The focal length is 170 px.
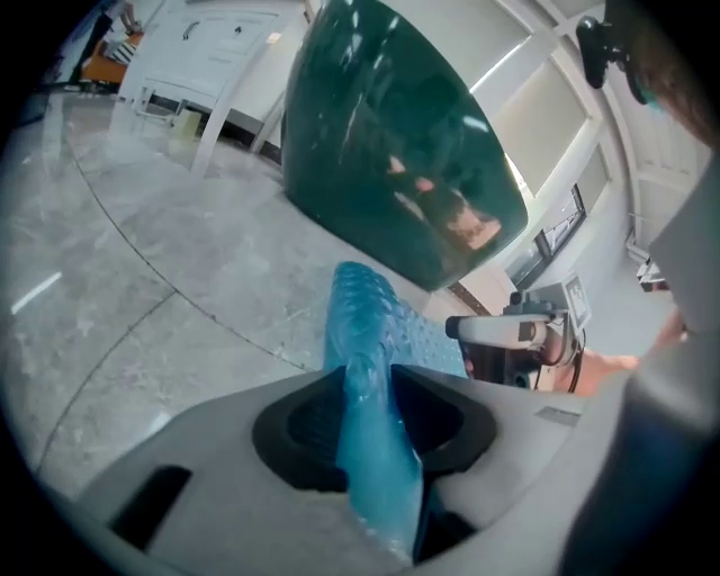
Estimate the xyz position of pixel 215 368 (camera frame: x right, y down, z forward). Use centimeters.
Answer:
(-13.3, 7.5, 11.4)

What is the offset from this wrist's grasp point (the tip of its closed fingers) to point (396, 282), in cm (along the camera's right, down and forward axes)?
(10.3, -6.1, 45.8)

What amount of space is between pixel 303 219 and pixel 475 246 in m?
0.62

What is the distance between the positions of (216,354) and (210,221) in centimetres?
23.7

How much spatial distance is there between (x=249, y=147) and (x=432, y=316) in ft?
4.40

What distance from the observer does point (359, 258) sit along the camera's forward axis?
51.4cm

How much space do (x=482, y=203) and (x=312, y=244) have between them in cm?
53.1

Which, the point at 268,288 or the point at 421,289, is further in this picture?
the point at 421,289

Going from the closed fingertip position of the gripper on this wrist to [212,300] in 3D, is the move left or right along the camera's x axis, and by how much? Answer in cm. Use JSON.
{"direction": "left", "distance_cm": 17.7}

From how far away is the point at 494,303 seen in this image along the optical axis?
1336 millimetres

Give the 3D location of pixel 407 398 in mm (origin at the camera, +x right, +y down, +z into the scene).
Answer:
(26, 69, 89)

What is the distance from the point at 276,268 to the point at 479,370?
0.32m

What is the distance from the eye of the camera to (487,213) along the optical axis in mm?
472

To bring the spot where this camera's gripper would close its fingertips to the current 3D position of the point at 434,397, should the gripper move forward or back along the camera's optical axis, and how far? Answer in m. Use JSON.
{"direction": "back", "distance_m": 0.041}

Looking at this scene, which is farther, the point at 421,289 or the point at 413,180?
the point at 421,289

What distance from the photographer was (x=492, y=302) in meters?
1.33

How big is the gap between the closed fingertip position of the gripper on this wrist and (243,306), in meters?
0.17

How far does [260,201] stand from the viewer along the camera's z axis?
37.7 cm

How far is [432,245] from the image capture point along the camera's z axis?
0.56 m

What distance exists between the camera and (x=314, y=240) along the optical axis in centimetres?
41.5

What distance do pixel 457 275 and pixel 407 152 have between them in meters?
0.53

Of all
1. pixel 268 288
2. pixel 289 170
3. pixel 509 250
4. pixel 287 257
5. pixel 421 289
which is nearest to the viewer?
pixel 268 288

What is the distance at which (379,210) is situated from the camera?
469 mm

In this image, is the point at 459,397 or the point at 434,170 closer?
the point at 459,397

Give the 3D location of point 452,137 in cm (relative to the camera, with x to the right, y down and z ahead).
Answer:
(22.8, -37.9, 32.3)

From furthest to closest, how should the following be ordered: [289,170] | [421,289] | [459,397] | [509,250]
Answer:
[509,250] → [421,289] → [289,170] → [459,397]

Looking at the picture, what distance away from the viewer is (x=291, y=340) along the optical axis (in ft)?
0.62
